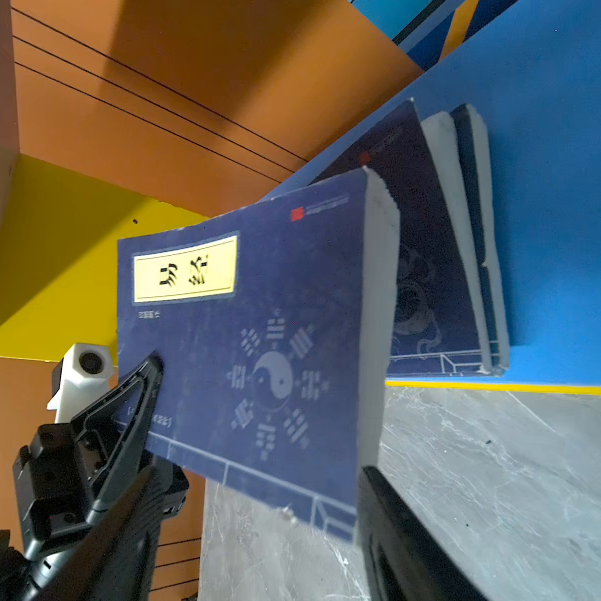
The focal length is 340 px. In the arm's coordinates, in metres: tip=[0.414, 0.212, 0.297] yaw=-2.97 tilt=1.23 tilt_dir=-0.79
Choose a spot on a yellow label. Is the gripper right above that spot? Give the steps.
Yellow label: at (186, 271)
Where the gripper would land: (600, 461)
Error right in the image: about -0.088 m
Error up in the image: about 0.102 m
Image right, in the arm's axes = (cos(yaw), sin(yaw)) = (cos(-2.97), sin(-2.97)) = (-0.985, -0.171)
Image up, in the arm's axes = (-sin(yaw), cos(yaw)) = (0.171, -0.985)
Move = error right * image right + error up * image up = -0.088 * (-0.985, -0.171) + 0.102 * (0.171, -0.985) = (0.104, -0.085) m
New position = tip + move = (0.414, 0.212) + (0.104, -0.085) = (0.518, 0.127) m
Distance to move = sqrt(0.104^2 + (-0.085)^2) = 0.134 m
Lined up (within 0.02 m)? 0.134 >= 0.02, so no
